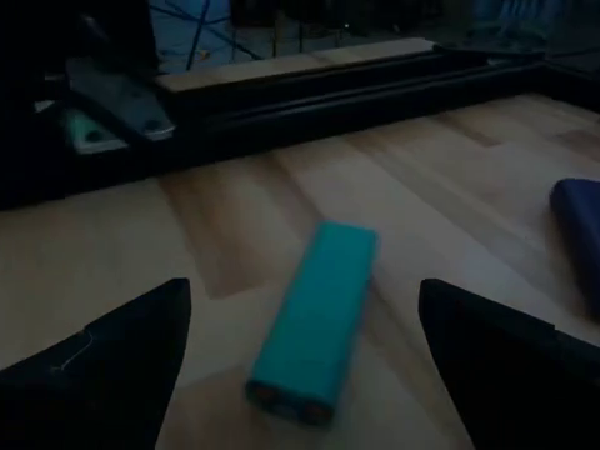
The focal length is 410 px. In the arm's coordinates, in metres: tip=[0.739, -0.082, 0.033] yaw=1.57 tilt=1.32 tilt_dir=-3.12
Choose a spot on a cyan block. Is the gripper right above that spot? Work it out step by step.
Cyan block: at (315, 319)
Spot straight below the gripper: (309, 338)
Error right in the picture ≈ 0.003 m
Error up in the picture ≈ 0.007 m
Picture right, in the arm's axes = (cos(yaw), sin(yaw)) = (cos(1.57), sin(1.57)) = (0.001, 1.000)
Picture up, in the arm's axes = (-sin(yaw), cos(yaw)) = (-1.000, 0.001)
Move = error right × picture right + error up × picture up = 0.003 × (0.001, 1.000) + 0.007 × (-1.000, 0.001) = (-0.007, 0.003) m
Target = tip + move = (0.739, -0.082) + (-0.007, 0.003) = (0.732, -0.079) m
Length of the move = √((-0.007)² + 0.003²) = 0.008 m
Lined up (within 0.02 m)? 0.008 < 0.02, so yes
